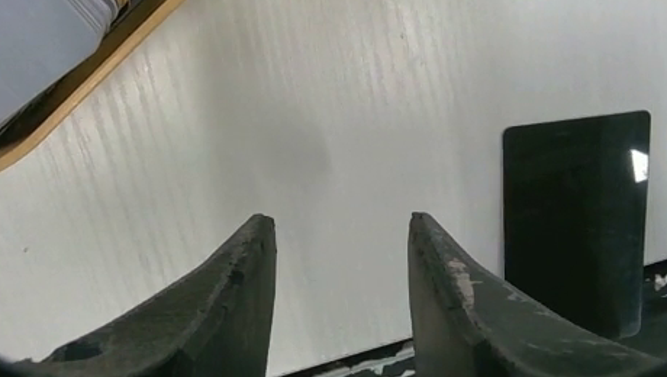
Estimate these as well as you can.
### Length of the straight line joining the spot at pixel (x=572, y=244) and the spot at pixel (x=208, y=58) in m?
Approximately 0.137 meters.

### Please tell me the depth of the spot at pixel (x=306, y=52) as seen from the camera. Use m.
Approximately 0.181 meters.

### Nearer to camera: the spot at pixel (x=208, y=58), or the spot at pixel (x=572, y=244)?
The spot at pixel (x=208, y=58).

### How far away does the spot at pixel (x=41, y=241) sit from the point where this was shot in m?
Approximately 0.185 meters.

